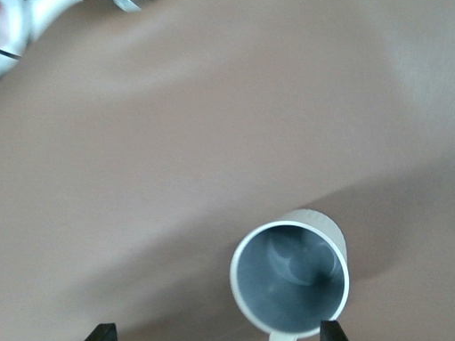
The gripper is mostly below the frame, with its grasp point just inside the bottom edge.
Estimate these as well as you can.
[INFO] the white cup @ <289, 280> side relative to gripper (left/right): Right
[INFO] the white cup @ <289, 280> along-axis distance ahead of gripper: 15.5 cm
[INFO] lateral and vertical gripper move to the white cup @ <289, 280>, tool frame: Right by 5.5 cm, down by 3.2 cm
